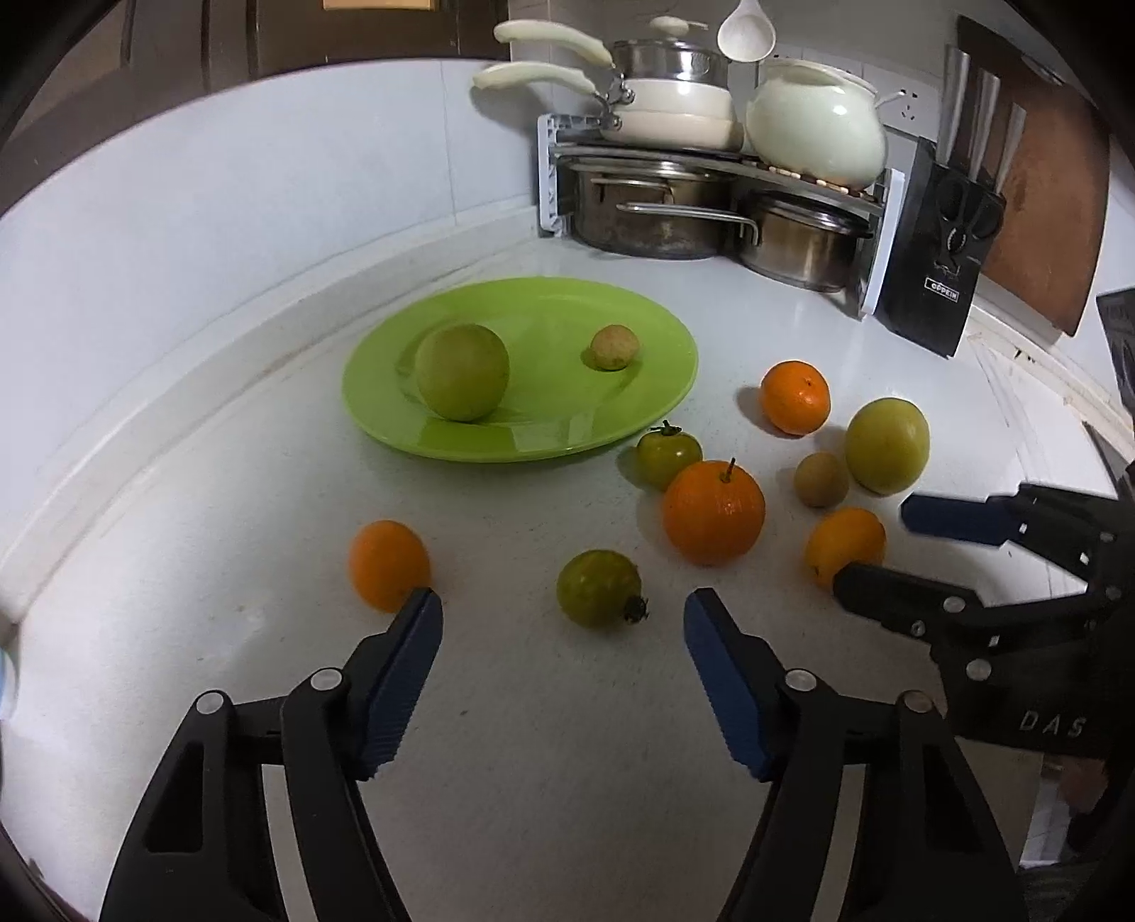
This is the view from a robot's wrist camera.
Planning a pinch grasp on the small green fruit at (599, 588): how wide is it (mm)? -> About 28 mm across.
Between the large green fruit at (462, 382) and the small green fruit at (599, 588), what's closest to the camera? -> The small green fruit is nearer the lens.
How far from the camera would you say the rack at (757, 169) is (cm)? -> About 30.9 cm from the camera.
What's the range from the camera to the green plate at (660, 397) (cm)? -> Around 21.8 cm.
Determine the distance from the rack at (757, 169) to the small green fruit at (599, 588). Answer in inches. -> About 16.3 in.
